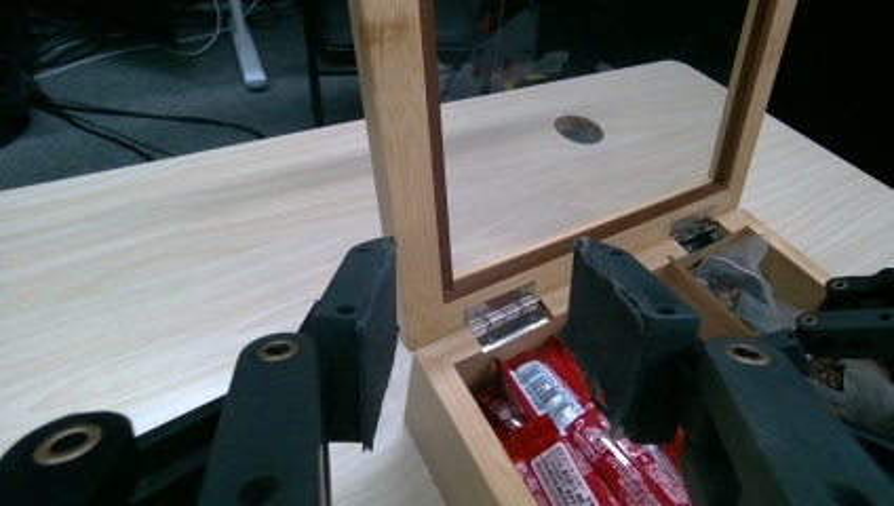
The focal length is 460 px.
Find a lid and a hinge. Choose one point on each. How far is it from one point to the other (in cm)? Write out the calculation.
Lid: at (593, 154), depth: about 21.0 cm
Hinge: at (507, 315), depth: about 20.6 cm
Difference across the image: about 8.4 cm
Depth difference = 21.0 - 20.6 = 0.4 cm
Distance = sqrt(difference across the image^2 + depth difference^2) = sqrt(8.4^2 + 0.4^2) = 8.4 cm
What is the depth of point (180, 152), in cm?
127.8
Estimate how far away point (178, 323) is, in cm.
26.4
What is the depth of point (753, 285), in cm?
24.7
